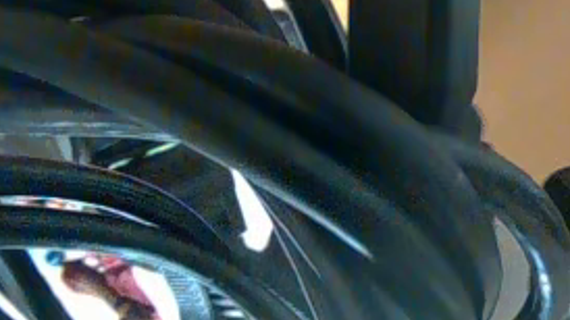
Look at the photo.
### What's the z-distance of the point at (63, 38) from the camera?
0.082 meters

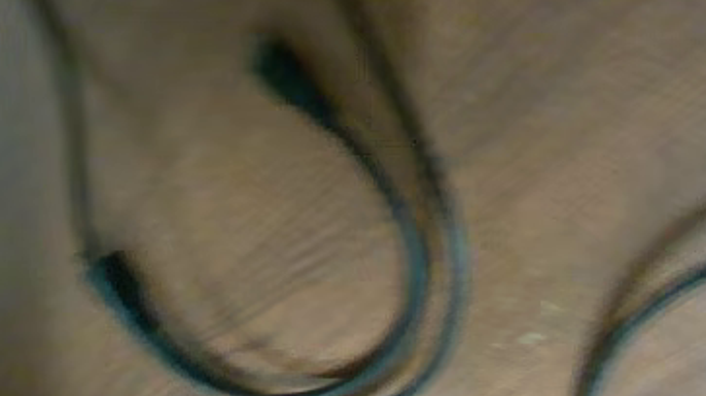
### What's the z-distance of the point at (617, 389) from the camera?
0.215 meters

